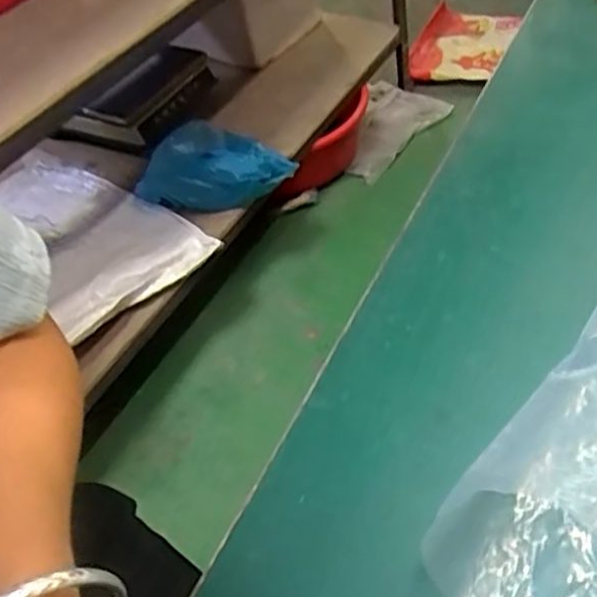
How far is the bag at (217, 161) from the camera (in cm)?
125.1
